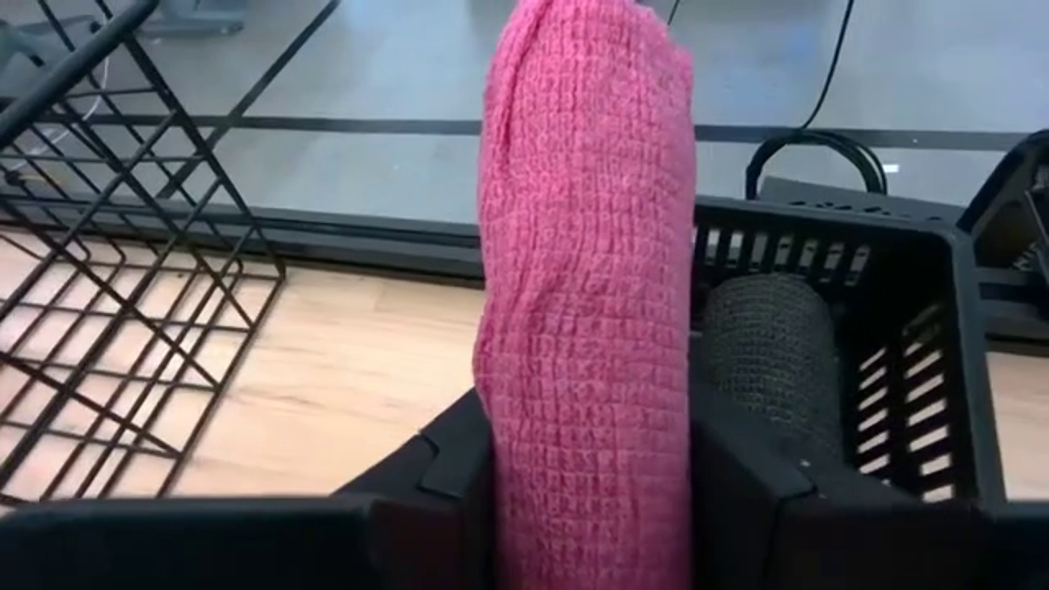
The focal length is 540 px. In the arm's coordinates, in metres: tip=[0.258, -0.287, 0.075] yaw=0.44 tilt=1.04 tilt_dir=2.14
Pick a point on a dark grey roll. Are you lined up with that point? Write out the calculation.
Dark grey roll: at (767, 377)
Going straight down, the gripper lands at: (578, 392)
Offset right in the picture ≈ 0.046 m
Offset up in the picture ≈ 0.017 m
Picture right, in the arm's axes = (cos(yaw), sin(yaw)) = (cos(0.44), sin(0.44)) = (0.905, 0.426)
Picture up, in the arm's axes = (-sin(yaw), cos(yaw)) = (-0.426, 0.905)
Move = offset right * picture right + offset up * picture up = 0.046 * (0.905, 0.426) + 0.017 * (-0.426, 0.905) = (0.034, 0.035) m
New position = tip + move = (0.258, -0.287) + (0.034, 0.035) = (0.292, -0.252) m
Distance to move = sqrt(0.034^2 + 0.035^2) = 0.049 m
Lined up (within 0.02 m)? 0.049 >= 0.02, so no
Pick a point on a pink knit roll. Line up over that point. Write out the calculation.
Pink knit roll: at (585, 213)
Going straight down, the gripper lands at: (578, 392)
Offset right in the picture ≈ 0.008 m
Offset up in the picture ≈ 0.002 m
Picture right, in the arm's axes = (cos(yaw), sin(yaw)) = (cos(0.44), sin(0.44)) = (0.905, 0.426)
Picture up, in the arm's axes = (-sin(yaw), cos(yaw)) = (-0.426, 0.905)
Move = offset right * picture right + offset up * picture up = 0.008 * (0.905, 0.426) + 0.002 * (-0.426, 0.905) = (0.006, 0.005) m
New position = tip + move = (0.258, -0.287) + (0.006, 0.005) = (0.264, -0.282) m
Distance to move = sqrt(0.006^2 + 0.005^2) = 0.008 m
Lined up to begin with (within 0.02 m)? 0.008 < 0.02, so yes
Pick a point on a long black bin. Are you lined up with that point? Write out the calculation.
Long black bin: at (918, 328)
Going straight down, the gripper lands at: (578, 392)
Offset right in the picture ≈ 0.088 m
Offset up in the picture ≈ 0.030 m
Picture right, in the arm's axes = (cos(yaw), sin(yaw)) = (cos(0.44), sin(0.44)) = (0.905, 0.426)
Picture up, in the arm's axes = (-sin(yaw), cos(yaw)) = (-0.426, 0.905)
Move = offset right * picture right + offset up * picture up = 0.088 * (0.905, 0.426) + 0.030 * (-0.426, 0.905) = (0.067, 0.065) m
New position = tip + move = (0.258, -0.287) + (0.067, 0.065) = (0.325, -0.222) m
Distance to move = sqrt(0.067^2 + 0.065^2) = 0.093 m
Lined up (within 0.02 m)? 0.093 >= 0.02, so no
